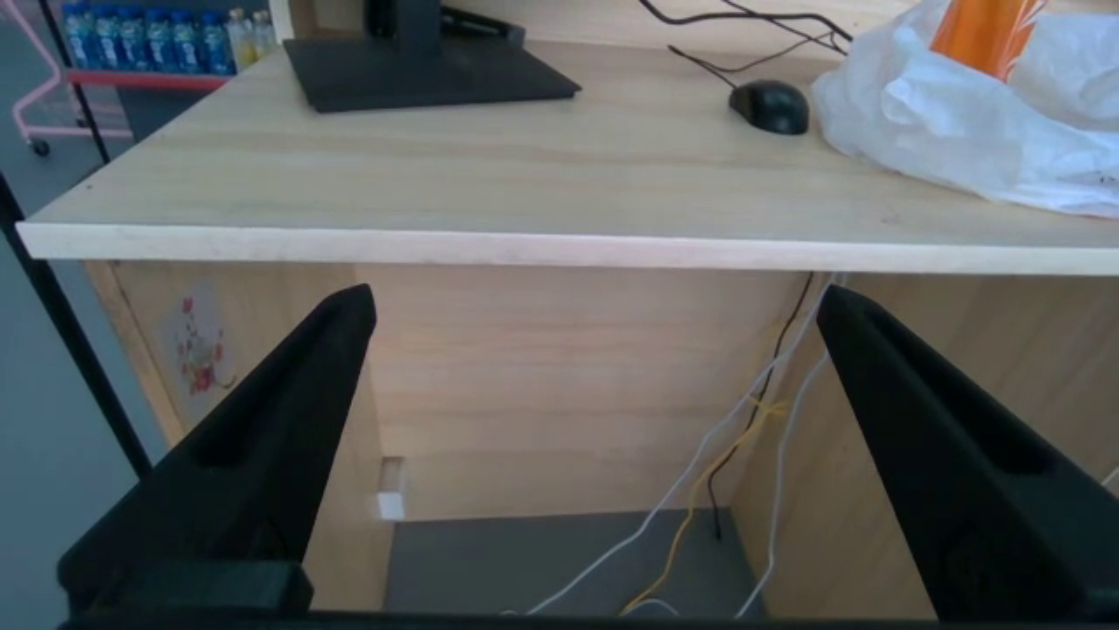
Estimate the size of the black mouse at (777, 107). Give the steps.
Actual size ~ 6.4 cm
Edges: (731, 107), (808, 107)
Apparent size = 808 - 731 = 77 px
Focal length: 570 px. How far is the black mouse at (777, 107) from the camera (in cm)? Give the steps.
Distance from the camera = focal length * actual size / apparent size = 570 * 6.4 / 77 = 47.4 cm
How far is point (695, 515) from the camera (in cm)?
123.7
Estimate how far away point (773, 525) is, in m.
1.092
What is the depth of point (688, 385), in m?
1.038
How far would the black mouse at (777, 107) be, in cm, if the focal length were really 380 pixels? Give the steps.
Distance from the camera = focal length * actual size / apparent size = 380 * 6.4 / 77 = 31.6 cm
